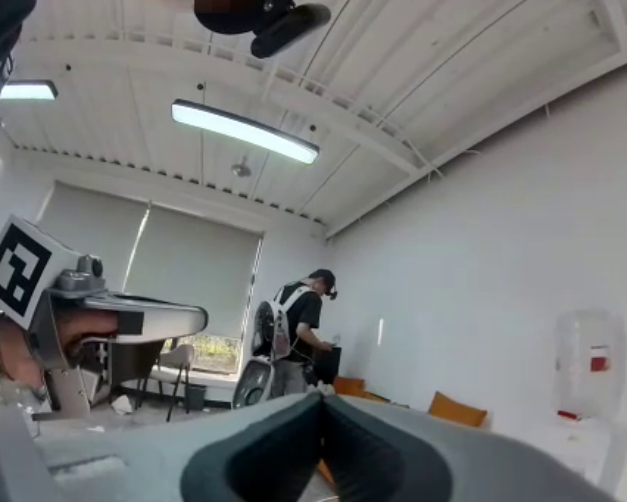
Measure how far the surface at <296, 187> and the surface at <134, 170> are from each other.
distance from the surface at <296, 187> to the surface at <134, 170> is roughly 2.45 metres
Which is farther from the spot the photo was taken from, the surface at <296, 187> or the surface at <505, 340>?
Ranking the surface at <296, 187> and the surface at <505, 340> by depth, the farther comes out as the surface at <296, 187>.
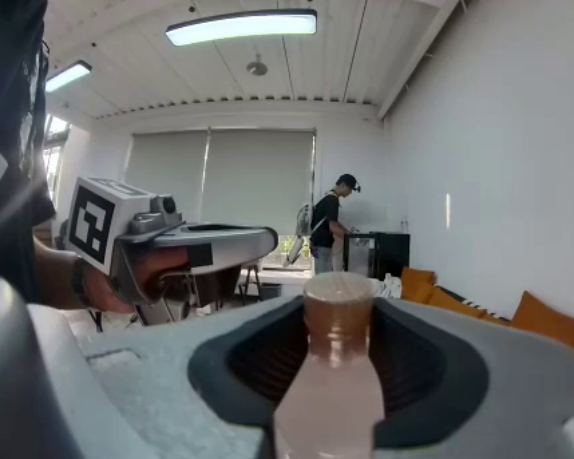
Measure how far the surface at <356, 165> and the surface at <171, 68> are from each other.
distance from the surface at <356, 165> to the surface at <171, 68> is roughly 2.91 metres
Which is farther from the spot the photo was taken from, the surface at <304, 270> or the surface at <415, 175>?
Ranking the surface at <304, 270> and the surface at <415, 175> by depth, the farther comes out as the surface at <304, 270>.
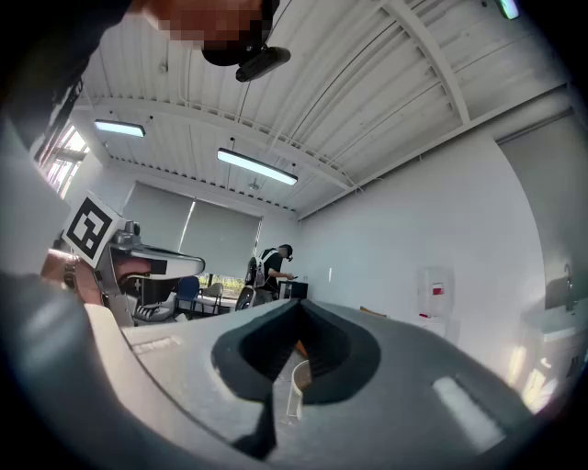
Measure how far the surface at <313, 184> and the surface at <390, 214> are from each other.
distance from the surface at <313, 184> to the surface at <390, 214> is roughly 1.57 metres
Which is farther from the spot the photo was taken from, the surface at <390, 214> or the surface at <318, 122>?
Ranking the surface at <390, 214> and the surface at <318, 122> by depth, the farther comes out as the surface at <390, 214>.
